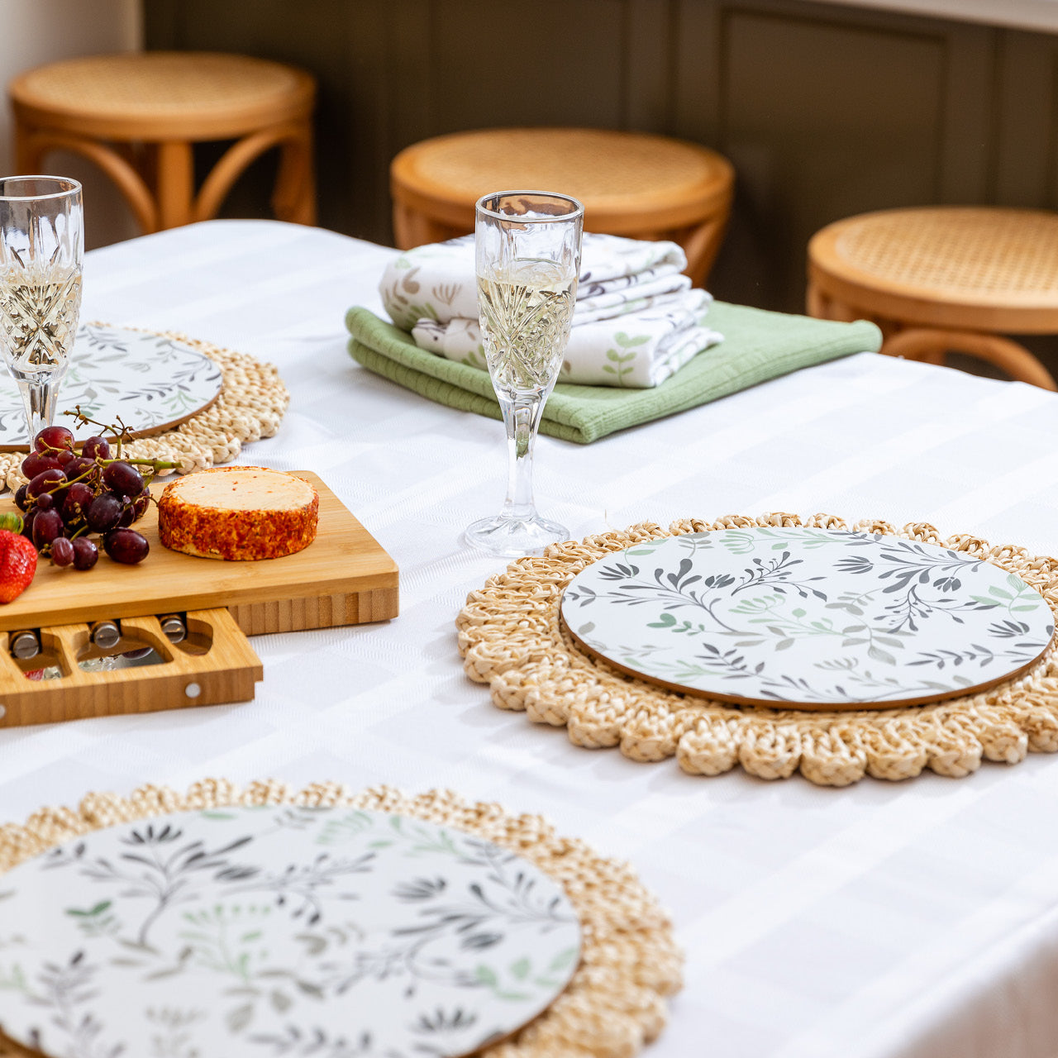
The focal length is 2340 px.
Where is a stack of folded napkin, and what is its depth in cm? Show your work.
Position in the image: (620, 286)
Edge pixels: (350, 328), (874, 350)
Span in pixels = √((874 - 350)² + (350 - 328)²) = 524 px
True span ≈ 38.0 cm
Distance = focal length × true span / span in pixels = 2340 × 38.0 / 524 = 169.7 cm
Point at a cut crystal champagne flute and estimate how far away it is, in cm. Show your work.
Position in the image: (525, 340)
Edge pixels: (516, 556), (531, 192)
Span in pixels = √((531 - 516)² + (556 - 192)²) = 364 px
True span ≈ 21.6 cm
Distance = focal length × true span / span in pixels = 2340 × 21.6 / 364 = 138.9 cm
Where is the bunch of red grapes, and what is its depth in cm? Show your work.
Position in the image: (82, 501)
Edge pixels: (33, 442), (135, 562)
Span in pixels = √((135 - 33)² + (562 - 442)²) = 157 px
True span ≈ 8.9 cm
Distance = focal length × true span / span in pixels = 2340 × 8.9 / 157 = 132.6 cm
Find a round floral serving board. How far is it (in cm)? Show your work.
Position in the image: (807, 616)
Edge pixels: (561, 607), (1051, 628)
Span in pixels = √((1051 - 561)² + (628 - 607)²) = 490 px
True span ≈ 27.0 cm
Distance = focal length × true span / span in pixels = 2340 × 27.0 / 490 = 128.9 cm
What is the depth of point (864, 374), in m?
1.729
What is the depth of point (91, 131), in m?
3.117
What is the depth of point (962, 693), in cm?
122.2
